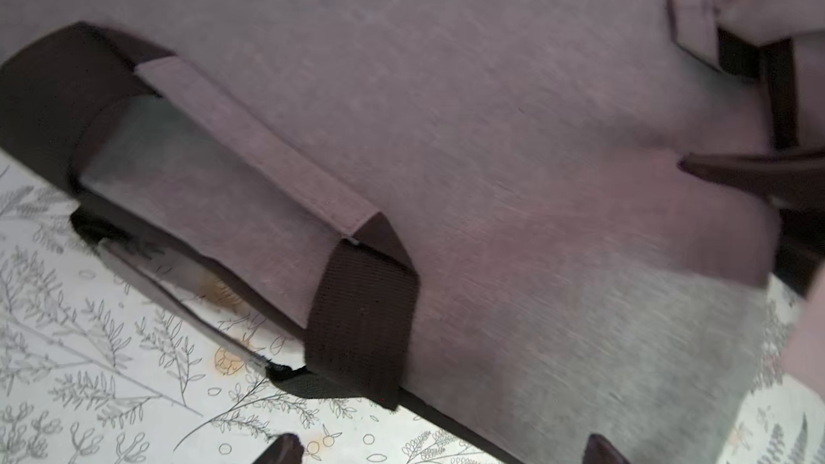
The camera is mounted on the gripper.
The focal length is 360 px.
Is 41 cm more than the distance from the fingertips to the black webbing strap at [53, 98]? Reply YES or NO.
YES
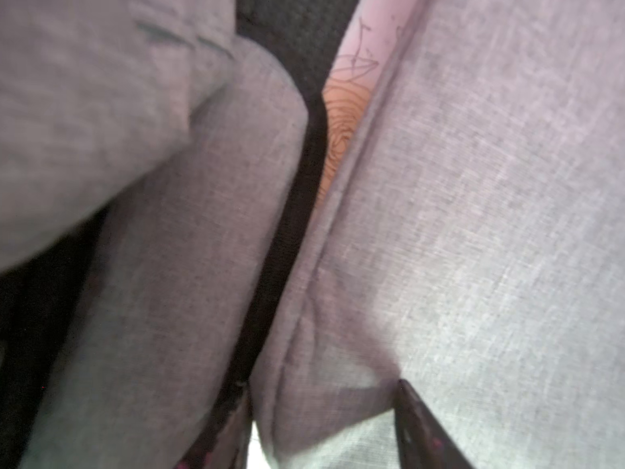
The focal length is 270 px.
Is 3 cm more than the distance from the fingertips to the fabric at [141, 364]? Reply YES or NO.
NO
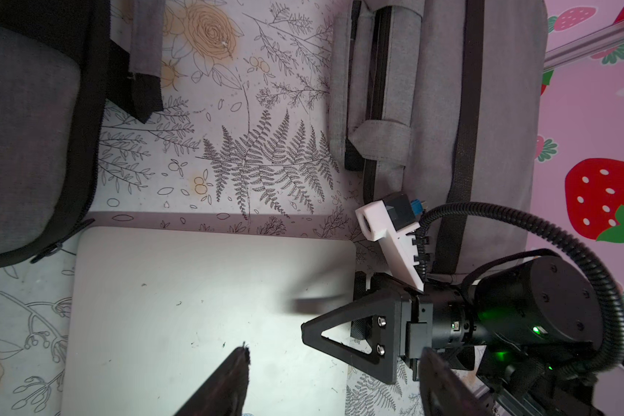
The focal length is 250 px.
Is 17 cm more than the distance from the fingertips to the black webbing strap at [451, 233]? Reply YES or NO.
NO
